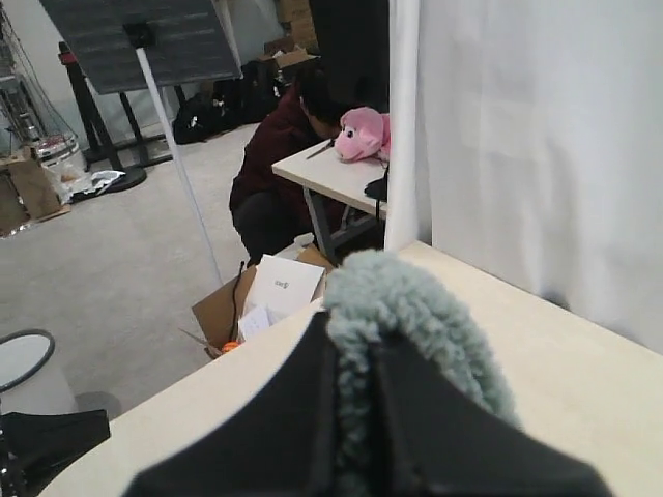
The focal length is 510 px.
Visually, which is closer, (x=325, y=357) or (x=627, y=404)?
(x=325, y=357)

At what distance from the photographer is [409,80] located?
73.5 cm

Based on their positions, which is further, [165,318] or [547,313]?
[165,318]

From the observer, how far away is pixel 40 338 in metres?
1.592

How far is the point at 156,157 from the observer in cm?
400.3

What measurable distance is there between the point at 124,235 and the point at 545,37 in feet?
9.003

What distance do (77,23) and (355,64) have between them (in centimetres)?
73.3

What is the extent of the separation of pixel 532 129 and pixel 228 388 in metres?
0.514

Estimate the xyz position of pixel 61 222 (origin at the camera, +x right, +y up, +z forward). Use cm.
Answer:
(-168.3, 3.7, 322.3)

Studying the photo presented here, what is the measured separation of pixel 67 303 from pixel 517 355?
2.267 meters

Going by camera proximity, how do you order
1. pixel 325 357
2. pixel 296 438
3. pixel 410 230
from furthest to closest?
pixel 410 230
pixel 325 357
pixel 296 438

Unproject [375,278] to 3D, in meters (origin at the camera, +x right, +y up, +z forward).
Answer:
(0.010, -0.011, 0.112)

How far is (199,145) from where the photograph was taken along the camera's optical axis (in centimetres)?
414.4

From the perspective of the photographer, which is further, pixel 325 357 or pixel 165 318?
pixel 165 318

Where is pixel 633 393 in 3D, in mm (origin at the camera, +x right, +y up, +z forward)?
(339, -186, 577)

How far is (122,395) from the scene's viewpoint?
1.805 m

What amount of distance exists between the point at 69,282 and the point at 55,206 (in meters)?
1.107

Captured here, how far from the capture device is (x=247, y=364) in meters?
0.722

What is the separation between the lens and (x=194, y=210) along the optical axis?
1.508 m

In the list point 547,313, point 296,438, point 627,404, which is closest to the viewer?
point 296,438

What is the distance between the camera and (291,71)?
4.659 meters

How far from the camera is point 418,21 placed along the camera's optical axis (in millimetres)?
687

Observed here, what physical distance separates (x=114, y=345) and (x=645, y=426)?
1948 millimetres
